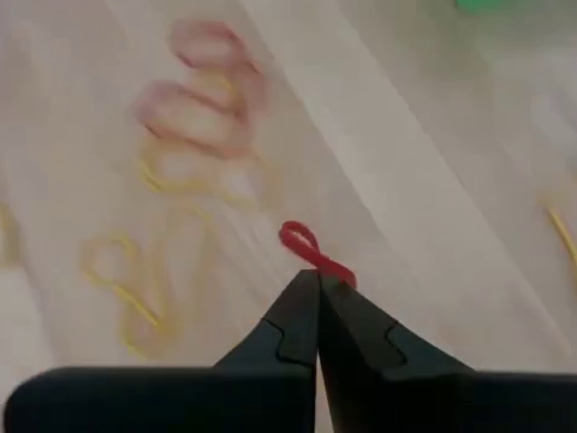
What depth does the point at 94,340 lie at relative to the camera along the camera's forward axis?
0.21 metres

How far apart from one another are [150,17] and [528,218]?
9.74 inches

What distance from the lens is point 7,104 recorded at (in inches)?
9.93

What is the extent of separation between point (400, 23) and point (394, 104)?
0.05 meters

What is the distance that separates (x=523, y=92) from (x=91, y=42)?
0.26 meters

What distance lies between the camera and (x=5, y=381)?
21.7 centimetres

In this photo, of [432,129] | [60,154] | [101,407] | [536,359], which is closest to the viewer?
[101,407]

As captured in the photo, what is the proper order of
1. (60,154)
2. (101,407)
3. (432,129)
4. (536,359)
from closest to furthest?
(101,407), (536,359), (432,129), (60,154)

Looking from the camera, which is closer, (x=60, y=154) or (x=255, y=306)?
(x=255, y=306)

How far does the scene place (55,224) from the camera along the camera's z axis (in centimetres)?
23.0

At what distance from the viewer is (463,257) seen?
191mm

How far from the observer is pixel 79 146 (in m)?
0.24

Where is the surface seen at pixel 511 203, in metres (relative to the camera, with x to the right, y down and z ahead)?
(0.109, -0.006, 0.192)

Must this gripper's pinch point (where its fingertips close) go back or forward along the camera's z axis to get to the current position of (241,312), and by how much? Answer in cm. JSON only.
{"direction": "forward", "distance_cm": 9.4}

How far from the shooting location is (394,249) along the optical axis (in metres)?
0.20

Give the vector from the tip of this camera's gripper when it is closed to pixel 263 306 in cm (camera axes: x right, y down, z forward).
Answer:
(-2.2, 2.7, 9.3)

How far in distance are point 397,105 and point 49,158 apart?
21.1cm

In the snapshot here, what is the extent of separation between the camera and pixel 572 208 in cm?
18.7

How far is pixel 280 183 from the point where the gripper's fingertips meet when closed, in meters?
0.11

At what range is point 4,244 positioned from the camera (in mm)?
233

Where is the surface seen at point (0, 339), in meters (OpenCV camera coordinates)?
(-0.168, 0.072, 0.222)

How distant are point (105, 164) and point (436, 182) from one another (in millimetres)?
190

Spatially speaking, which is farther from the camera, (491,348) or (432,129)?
(432,129)

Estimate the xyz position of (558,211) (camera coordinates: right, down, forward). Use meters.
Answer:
(0.130, -0.003, 0.188)

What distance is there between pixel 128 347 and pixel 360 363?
0.18 m

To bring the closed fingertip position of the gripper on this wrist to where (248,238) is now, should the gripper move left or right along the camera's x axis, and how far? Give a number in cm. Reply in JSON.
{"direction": "left", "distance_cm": 3.1}

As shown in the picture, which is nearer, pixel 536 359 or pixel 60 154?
pixel 536 359
